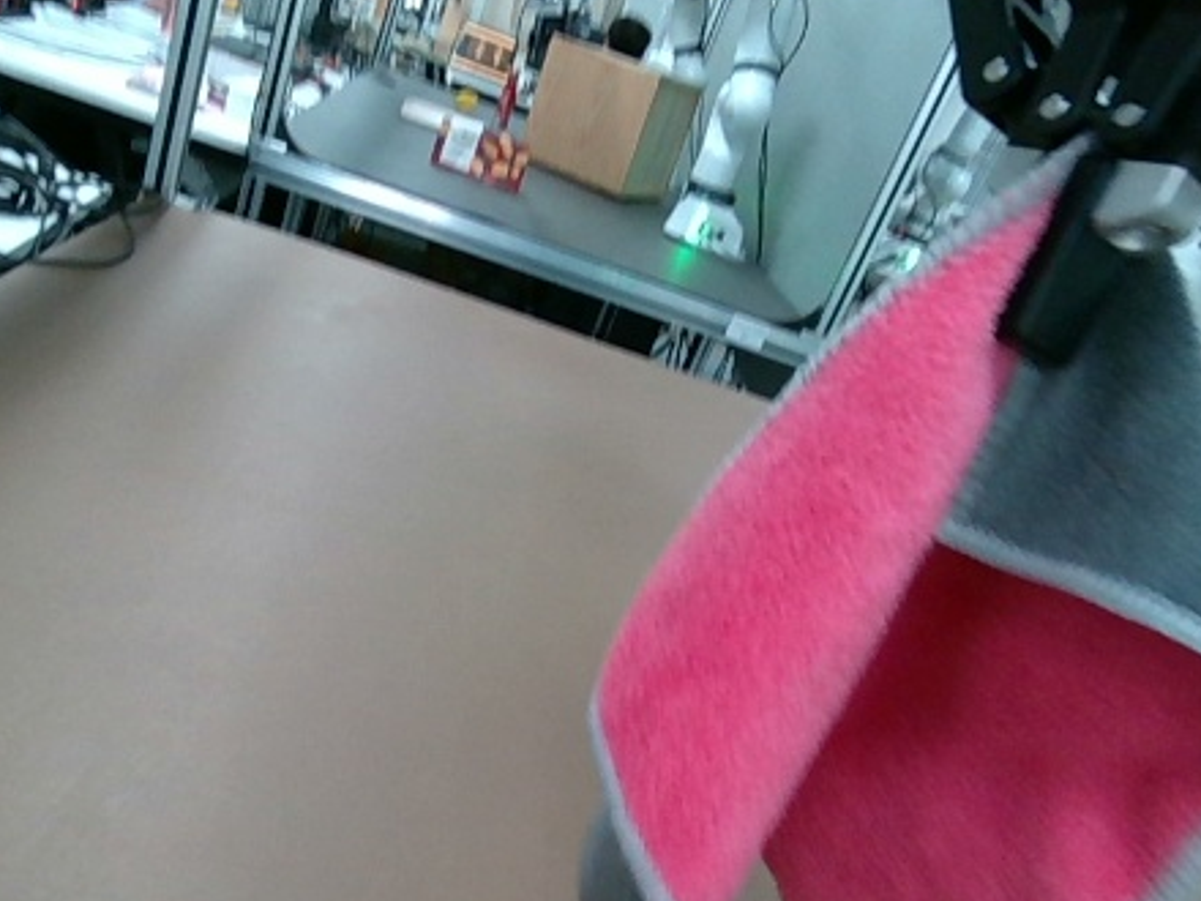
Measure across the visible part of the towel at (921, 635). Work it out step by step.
True size: about 15.2 cm
Edge pixels: (725, 467), (1198, 872)
Size in pixels = sqrt((1198 - 725)^2 + (872 - 467)^2) = 623 px
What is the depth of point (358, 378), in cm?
108.5
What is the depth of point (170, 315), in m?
1.064
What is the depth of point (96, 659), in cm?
57.6
